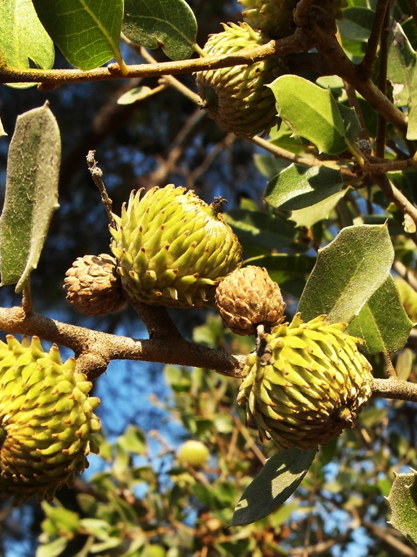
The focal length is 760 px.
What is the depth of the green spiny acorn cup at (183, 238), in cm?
14.1
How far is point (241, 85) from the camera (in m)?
0.153
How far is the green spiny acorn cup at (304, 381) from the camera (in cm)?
12.4
